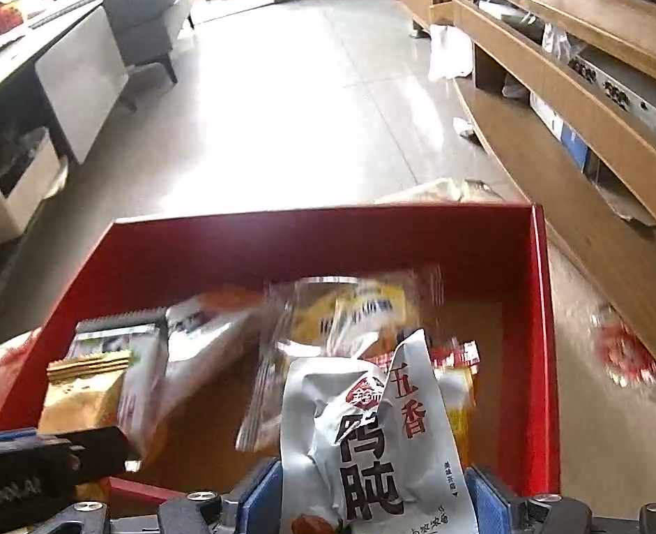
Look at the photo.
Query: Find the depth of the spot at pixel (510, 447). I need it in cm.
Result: 22.7
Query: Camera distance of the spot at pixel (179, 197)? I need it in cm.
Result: 101.9
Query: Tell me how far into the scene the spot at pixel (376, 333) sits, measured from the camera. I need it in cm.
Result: 23.4
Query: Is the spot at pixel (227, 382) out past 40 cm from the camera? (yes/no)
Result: no
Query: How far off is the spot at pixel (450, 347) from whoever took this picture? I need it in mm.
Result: 221
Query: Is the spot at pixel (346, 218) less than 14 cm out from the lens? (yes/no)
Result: no
